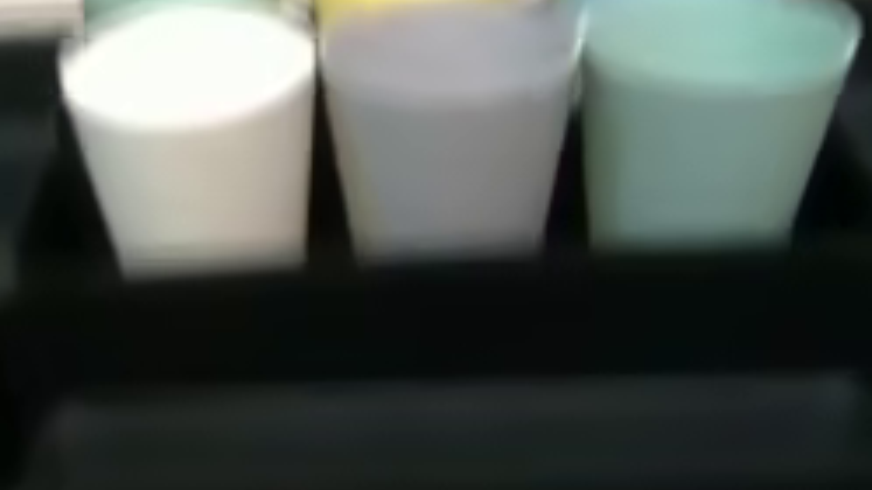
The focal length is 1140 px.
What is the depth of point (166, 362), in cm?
33.5
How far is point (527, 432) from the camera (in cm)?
32.3
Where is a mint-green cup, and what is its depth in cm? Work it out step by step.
Position in the image: (723, 159)
Edges: (586, 117), (828, 117)
Span in pixels = 828 - 586 = 242 px
True span ≈ 6.5 cm
Distance = focal length * true span / span in pixels = 1140 * 6.5 / 242 = 30.6 cm
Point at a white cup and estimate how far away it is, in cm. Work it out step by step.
Position in the image: (187, 75)
Edges: (78, 136), (309, 136)
Span in pixels = 309 - 78 = 231 px
True span ≈ 6.6 cm
Distance = focal length * true span / span in pixels = 1140 * 6.6 / 231 = 32.6 cm
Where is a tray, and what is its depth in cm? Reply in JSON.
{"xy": [677, 418], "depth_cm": 32.3}
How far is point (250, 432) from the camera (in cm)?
33.2
